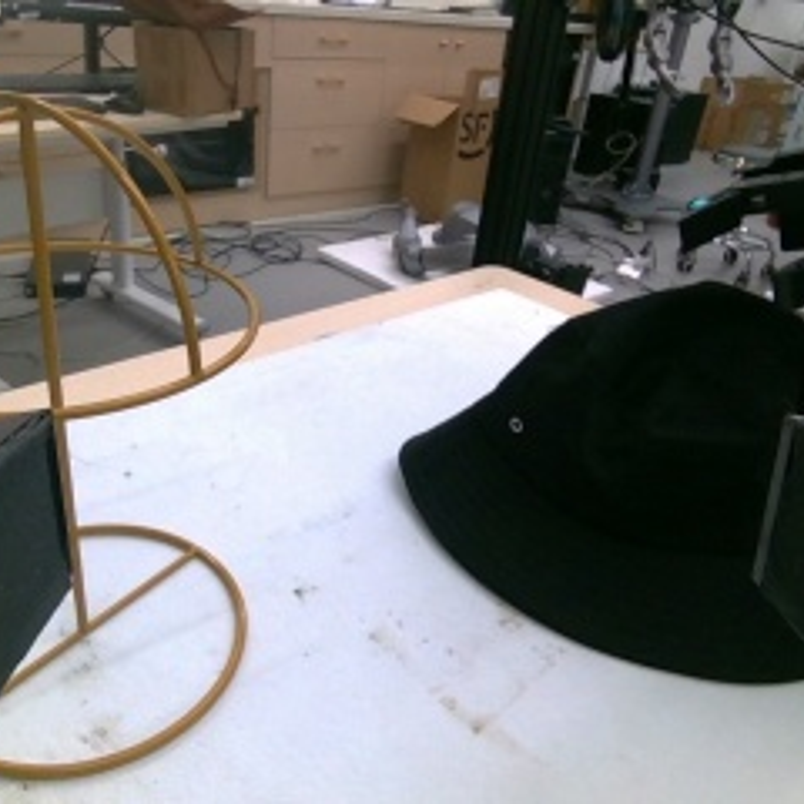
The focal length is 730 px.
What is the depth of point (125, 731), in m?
0.325
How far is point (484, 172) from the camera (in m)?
3.067
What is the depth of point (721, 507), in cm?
41.1
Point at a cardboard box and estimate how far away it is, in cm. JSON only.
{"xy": [192, 61], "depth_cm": 157.2}
